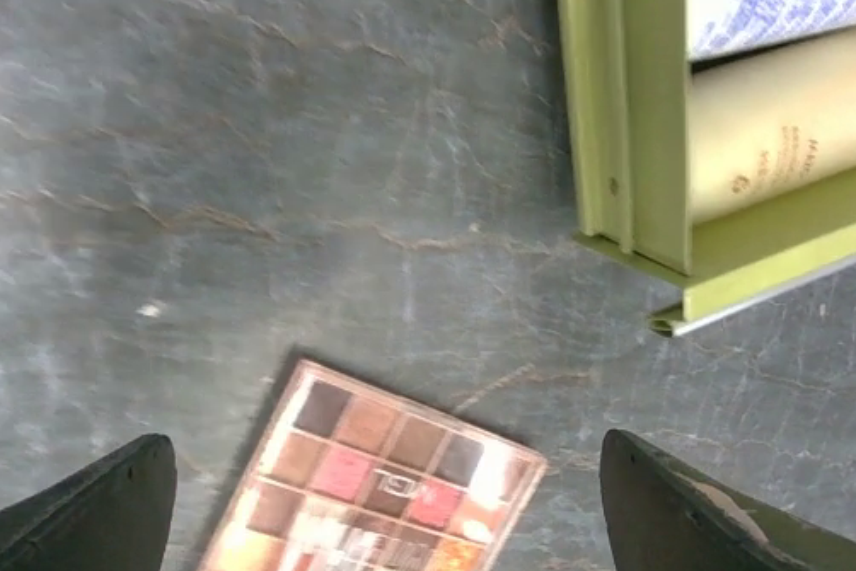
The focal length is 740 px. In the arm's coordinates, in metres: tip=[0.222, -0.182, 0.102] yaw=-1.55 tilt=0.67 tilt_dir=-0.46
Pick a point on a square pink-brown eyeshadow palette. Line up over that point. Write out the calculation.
Square pink-brown eyeshadow palette: at (384, 493)
Where the gripper would land: (284, 336)
Error right in the image ≈ 0.032 m
Error up in the image ≈ -0.060 m
Image right, in the arm's axes = (cos(yaw), sin(yaw)) = (cos(-1.55), sin(-1.55)) = (0.021, -1.000)
Image up, in the arm's axes = (-sin(yaw), cos(yaw)) = (1.000, 0.021)
Move = error right × image right + error up × image up = 0.032 × (0.021, -1.000) + (-0.060) × (1.000, 0.021) = (-0.059, -0.033) m
New position = tip + move = (0.222, -0.182) + (-0.059, -0.033) = (0.163, -0.215) m
Length of the move = √((-0.059)² + (-0.033)²) = 0.068 m
Lined up before moving (within 0.02 m)? 0.068 ≥ 0.02, so no
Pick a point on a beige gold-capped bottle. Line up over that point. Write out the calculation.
Beige gold-capped bottle: at (800, 111)
Where the gripper would land: (284, 336)
Error right in the image ≈ 0.138 m
Error up in the image ≈ 0.067 m
Image right, in the arm's axes = (cos(yaw), sin(yaw)) = (cos(-1.55), sin(-1.55)) = (0.021, -1.000)
Image up, in the arm's axes = (-sin(yaw), cos(yaw)) = (1.000, 0.021)
Move = error right × image right + error up × image up = 0.138 × (0.021, -1.000) + 0.067 × (1.000, 0.021) = (0.070, -0.137) m
New position = tip + move = (0.222, -0.182) + (0.070, -0.137) = (0.292, -0.319) m
Length of the move = √(0.070² + (-0.137)²) = 0.154 m
Lined up before moving (within 0.02 m)? 0.154 ≥ 0.02, so no
